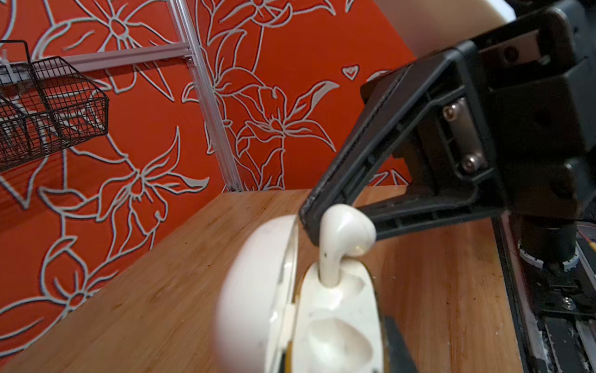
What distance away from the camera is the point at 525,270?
0.391m

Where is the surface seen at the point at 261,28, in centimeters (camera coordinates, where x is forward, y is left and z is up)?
(78.3, 8.8, 38.2)

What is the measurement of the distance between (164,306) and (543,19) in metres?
0.597

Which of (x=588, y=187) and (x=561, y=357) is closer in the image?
(x=588, y=187)

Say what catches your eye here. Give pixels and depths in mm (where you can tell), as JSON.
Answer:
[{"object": "white earbud", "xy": [346, 228]}, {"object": "open white charging case", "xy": [336, 351], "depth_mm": 68}]

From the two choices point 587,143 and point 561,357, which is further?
point 561,357

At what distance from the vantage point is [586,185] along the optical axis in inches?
4.51

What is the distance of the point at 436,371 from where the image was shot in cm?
32.7

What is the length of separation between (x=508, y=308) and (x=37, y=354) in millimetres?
679

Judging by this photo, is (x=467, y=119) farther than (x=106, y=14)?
No

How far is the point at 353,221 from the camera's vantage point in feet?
0.300

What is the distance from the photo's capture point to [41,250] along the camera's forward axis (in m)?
0.605

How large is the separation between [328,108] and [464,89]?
697mm

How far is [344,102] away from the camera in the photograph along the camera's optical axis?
769 millimetres

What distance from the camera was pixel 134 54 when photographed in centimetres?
73.9

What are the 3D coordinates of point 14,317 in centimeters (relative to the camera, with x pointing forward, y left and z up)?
(57.4, 44.8, -19.2)

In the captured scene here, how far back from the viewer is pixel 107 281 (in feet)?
2.305

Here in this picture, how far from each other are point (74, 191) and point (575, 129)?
756 millimetres
